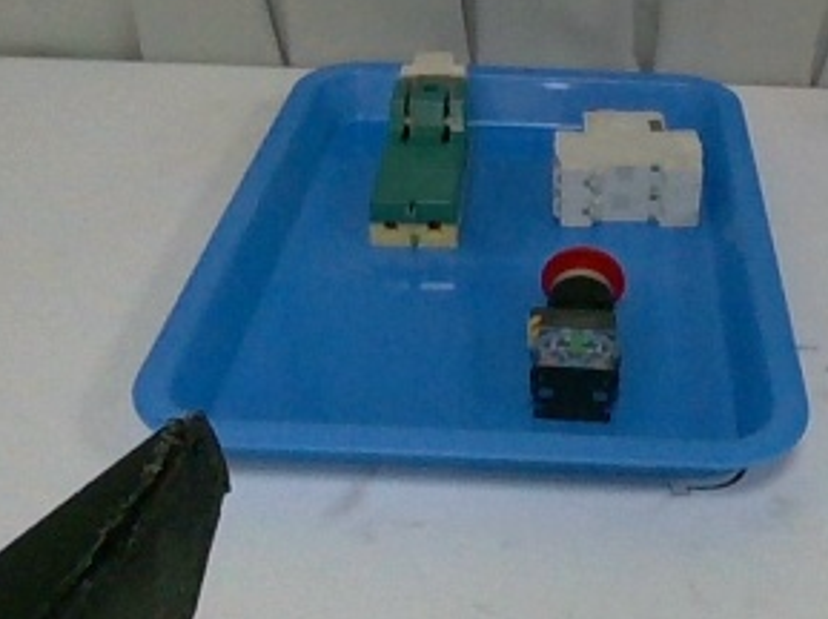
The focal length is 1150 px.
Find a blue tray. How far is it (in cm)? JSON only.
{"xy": [325, 345], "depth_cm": 51.4}
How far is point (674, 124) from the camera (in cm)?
67.5
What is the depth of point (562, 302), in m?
0.495
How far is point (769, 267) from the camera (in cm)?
52.6
